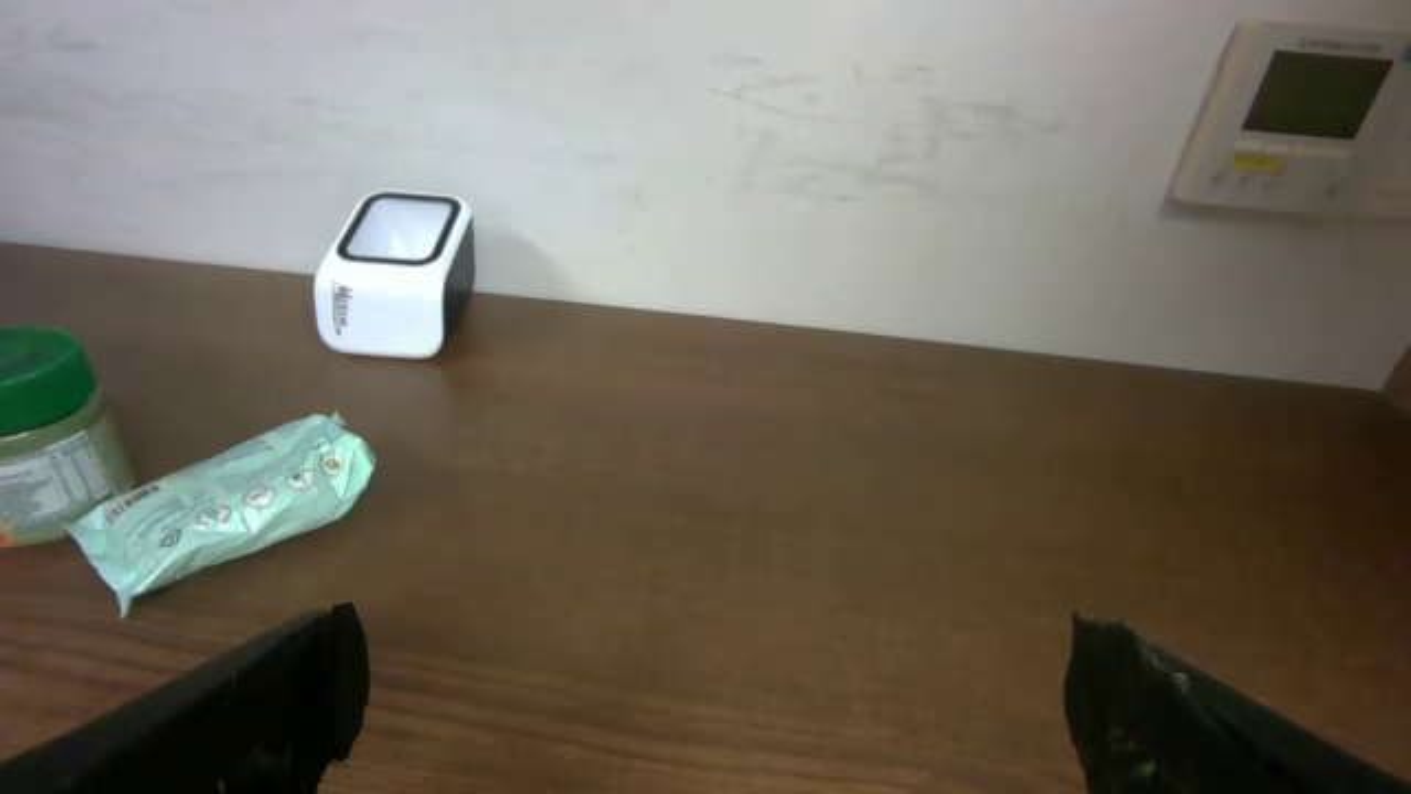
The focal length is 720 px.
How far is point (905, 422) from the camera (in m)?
0.51
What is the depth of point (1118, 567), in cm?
38.7
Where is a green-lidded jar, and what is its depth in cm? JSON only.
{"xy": [67, 470], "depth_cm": 32.1}
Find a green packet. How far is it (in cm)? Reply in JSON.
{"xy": [281, 484], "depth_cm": 33.3}
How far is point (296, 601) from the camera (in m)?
0.32
